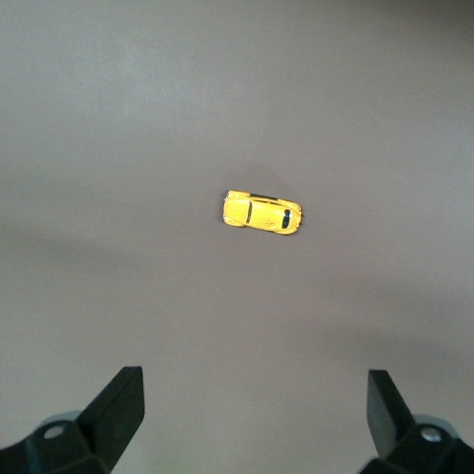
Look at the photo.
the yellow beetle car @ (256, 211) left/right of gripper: left
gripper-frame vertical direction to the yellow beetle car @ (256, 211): up
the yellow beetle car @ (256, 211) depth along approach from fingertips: 347 mm
